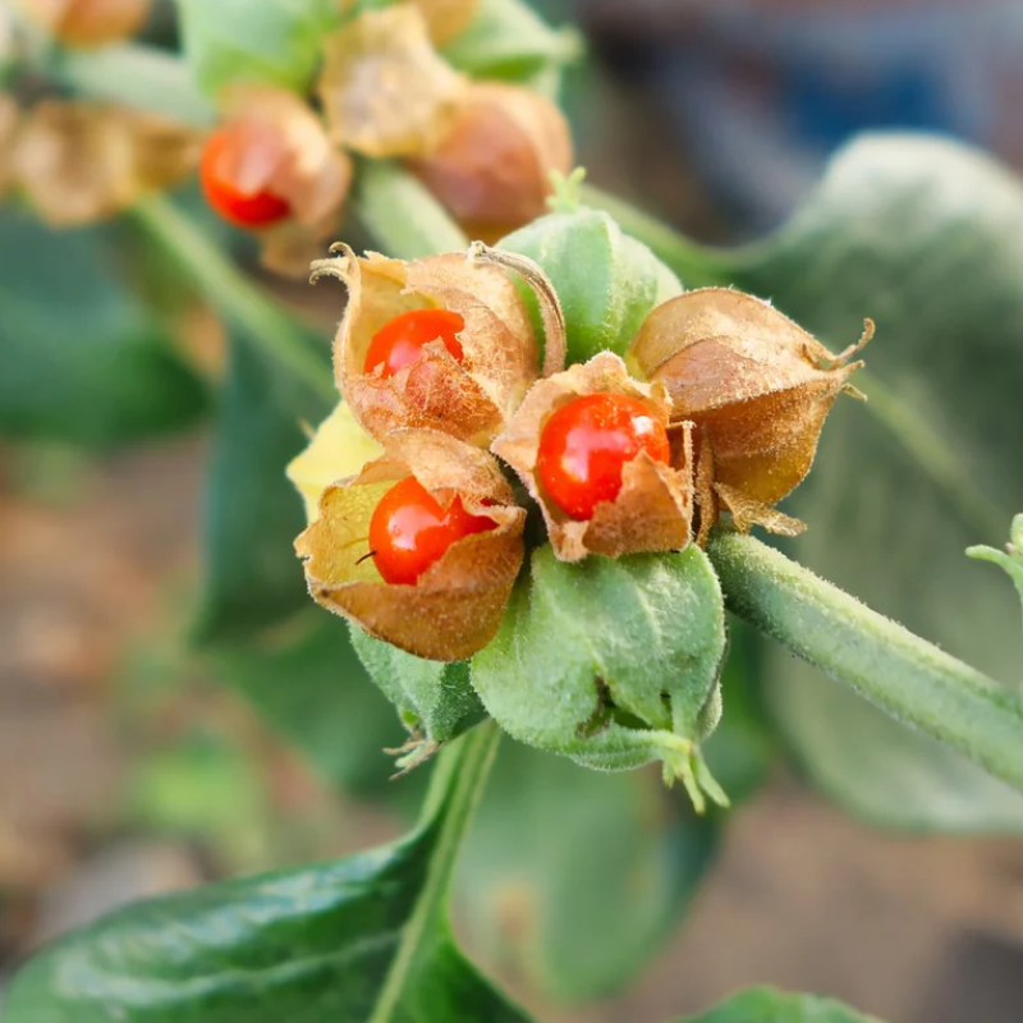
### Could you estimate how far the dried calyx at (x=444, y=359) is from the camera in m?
Roughly 0.119 m.

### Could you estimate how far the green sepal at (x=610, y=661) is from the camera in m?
Roughly 0.114 m.

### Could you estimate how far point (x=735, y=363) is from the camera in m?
Roughly 0.120 m.

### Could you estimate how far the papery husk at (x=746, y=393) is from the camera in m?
Roughly 0.119 m.

